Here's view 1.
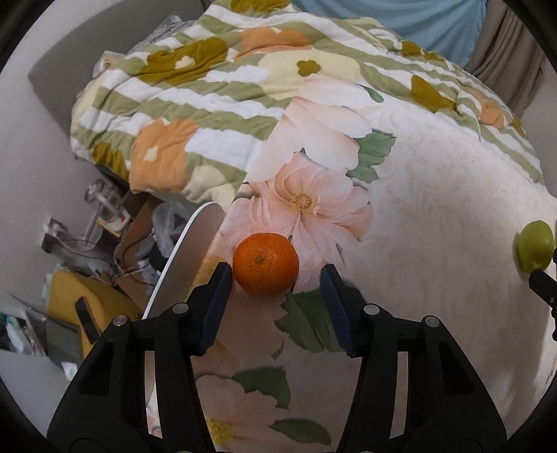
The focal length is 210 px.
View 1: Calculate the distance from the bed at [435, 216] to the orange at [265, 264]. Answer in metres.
Roughly 0.135 m.
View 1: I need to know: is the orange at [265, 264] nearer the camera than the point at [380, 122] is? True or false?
true
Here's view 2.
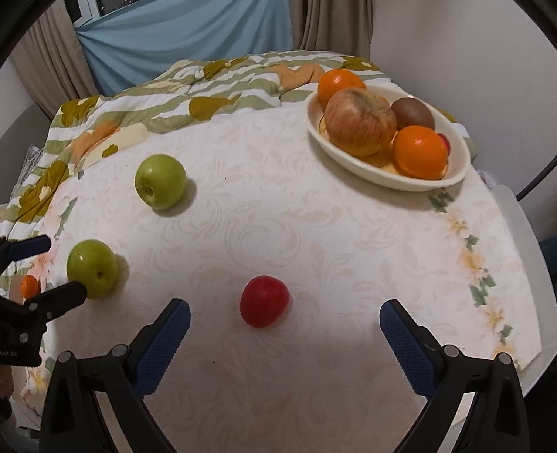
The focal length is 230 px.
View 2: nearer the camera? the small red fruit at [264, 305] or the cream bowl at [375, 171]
It looks like the small red fruit is nearer.
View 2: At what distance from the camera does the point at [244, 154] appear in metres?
Close to 0.239 m.
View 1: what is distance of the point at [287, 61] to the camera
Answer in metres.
I'd say 0.479 m.
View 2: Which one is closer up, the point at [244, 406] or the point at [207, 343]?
The nearer one is the point at [244, 406].
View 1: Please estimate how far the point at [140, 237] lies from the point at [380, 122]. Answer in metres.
0.786 m
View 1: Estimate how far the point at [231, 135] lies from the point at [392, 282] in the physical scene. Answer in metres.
Roughly 0.396 m in a straight line.
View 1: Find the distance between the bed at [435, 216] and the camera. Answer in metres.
Looks like 0.134 m.
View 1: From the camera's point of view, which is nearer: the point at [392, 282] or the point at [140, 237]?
Closer: the point at [392, 282]
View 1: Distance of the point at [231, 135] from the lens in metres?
0.414 m, roughly.
